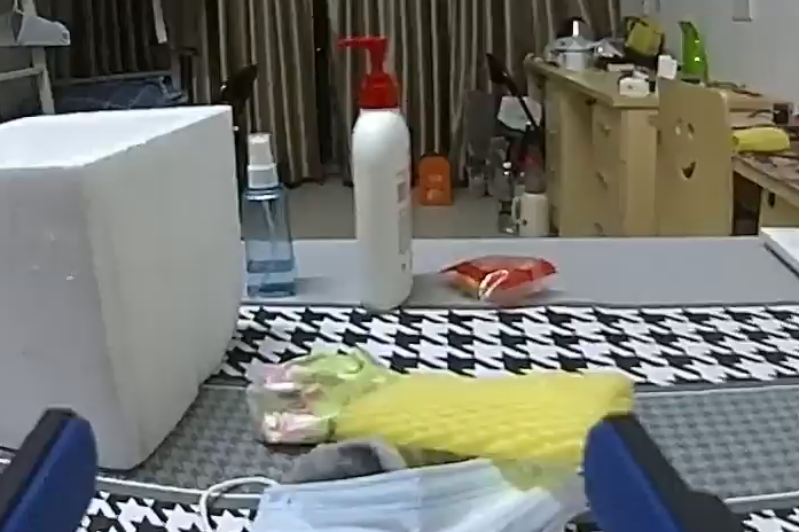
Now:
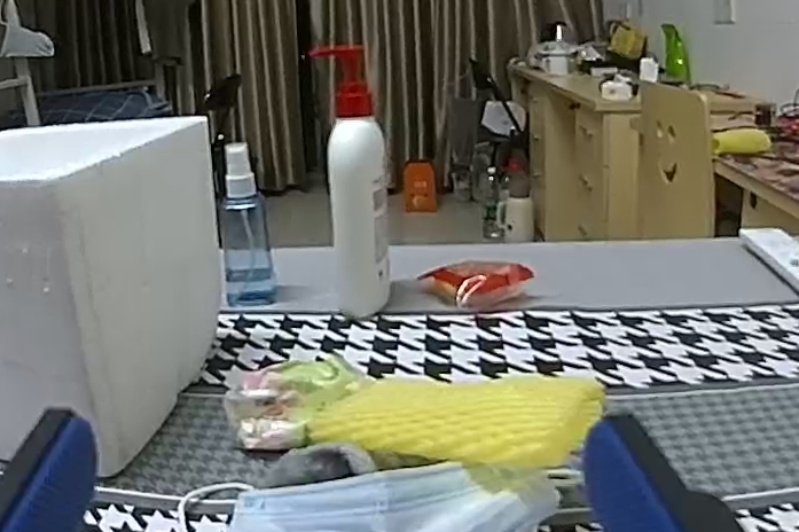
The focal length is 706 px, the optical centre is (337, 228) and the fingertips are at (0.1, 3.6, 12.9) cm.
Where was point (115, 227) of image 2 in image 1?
[138, 216]
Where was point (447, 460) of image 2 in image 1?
[478, 456]
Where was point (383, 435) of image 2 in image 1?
[412, 430]
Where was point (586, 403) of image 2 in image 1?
[616, 400]
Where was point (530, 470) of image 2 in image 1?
[561, 468]
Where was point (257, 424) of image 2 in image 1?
[280, 418]
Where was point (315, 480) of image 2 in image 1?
[345, 476]
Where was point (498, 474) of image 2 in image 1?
[528, 471]
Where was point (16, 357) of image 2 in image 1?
[37, 346]
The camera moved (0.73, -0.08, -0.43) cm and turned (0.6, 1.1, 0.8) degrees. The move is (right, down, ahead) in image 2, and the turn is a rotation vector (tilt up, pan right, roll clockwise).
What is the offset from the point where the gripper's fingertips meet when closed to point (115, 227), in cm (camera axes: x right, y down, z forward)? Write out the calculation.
In image 1: (138, 216)
Lens distortion: too large to triangulate
Estimated depth ≈ 33.3 cm
Right of the camera ≈ -10.9 cm
Down from the camera ≈ 0.0 cm
Offset = (right, down, depth) - fingertips = (-10.9, 0.0, 33.3) - (0.1, 3.6, 12.9) = (-11.0, -3.6, 20.4) cm
Between the fingers? no
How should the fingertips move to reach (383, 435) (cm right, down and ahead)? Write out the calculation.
In image 1: (412, 430)
Lens distortion: too large to triangulate
Estimated depth ≈ 27.8 cm
Right of the camera ≈ 1.9 cm
Down from the camera ≈ 8.4 cm
Offset = (right, down, depth) - fingertips = (1.9, 8.4, 27.8) - (0.1, 3.6, 12.9) = (1.8, 4.8, 14.9) cm
Between the fingers? no
